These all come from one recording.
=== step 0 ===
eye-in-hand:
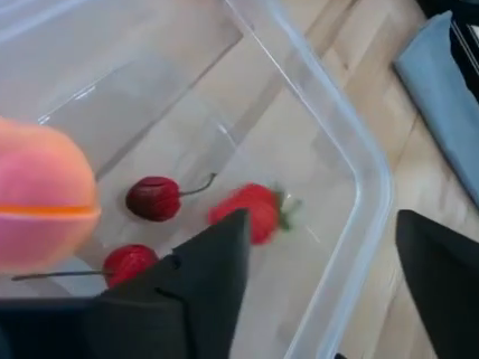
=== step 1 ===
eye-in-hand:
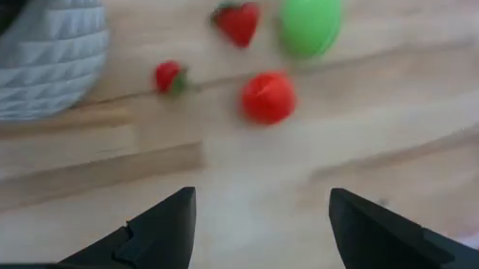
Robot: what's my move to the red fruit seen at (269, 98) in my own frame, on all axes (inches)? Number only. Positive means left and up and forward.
(-0.6, +0.4, +5.5)

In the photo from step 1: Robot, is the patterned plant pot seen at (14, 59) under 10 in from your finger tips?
Yes

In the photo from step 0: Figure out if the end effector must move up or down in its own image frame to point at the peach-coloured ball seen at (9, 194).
up

